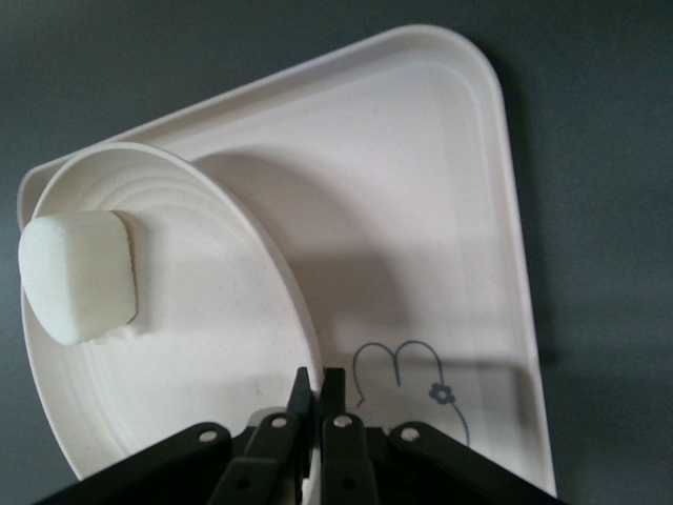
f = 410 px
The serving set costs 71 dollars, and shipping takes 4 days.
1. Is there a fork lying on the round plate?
No, there isn't.
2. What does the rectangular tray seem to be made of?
It seems to be made of plastic or a similar hard, molded material.
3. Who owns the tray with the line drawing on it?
The photo can't tell us who owns the tray.
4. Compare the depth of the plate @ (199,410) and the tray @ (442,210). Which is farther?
plate
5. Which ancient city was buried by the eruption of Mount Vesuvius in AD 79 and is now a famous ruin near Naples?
The city was Pompeii.
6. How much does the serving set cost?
71 dollars
